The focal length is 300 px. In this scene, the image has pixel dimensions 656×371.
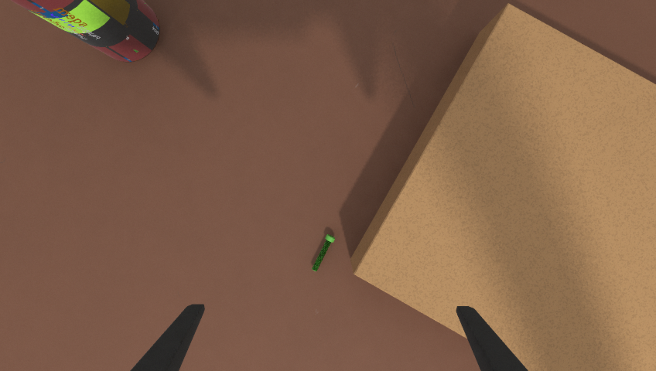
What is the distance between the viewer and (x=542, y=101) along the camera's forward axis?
20.4cm

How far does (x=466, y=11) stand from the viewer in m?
0.246

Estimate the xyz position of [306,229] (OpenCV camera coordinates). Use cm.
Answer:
(-1.8, 3.7, 25.0)

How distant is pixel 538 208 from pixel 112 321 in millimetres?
347

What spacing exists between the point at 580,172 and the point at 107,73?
1.226ft

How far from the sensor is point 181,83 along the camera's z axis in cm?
25.1

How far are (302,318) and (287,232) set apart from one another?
0.241ft

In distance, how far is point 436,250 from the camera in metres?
0.206

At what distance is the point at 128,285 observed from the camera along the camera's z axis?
253 millimetres

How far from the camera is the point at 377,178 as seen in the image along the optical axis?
0.816 ft

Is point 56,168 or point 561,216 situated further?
point 56,168

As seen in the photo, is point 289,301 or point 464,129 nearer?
point 464,129

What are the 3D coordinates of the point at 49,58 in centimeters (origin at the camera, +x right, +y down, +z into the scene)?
(-23.7, -10.8, 25.3)

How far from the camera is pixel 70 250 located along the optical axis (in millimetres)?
254

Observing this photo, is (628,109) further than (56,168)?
No

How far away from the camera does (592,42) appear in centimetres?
24.5

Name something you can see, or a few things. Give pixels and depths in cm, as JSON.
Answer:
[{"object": "box", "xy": [531, 203], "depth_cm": 20.5}, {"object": "bolt", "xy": [323, 251], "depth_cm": 24.4}]

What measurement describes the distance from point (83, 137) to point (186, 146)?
0.089 metres
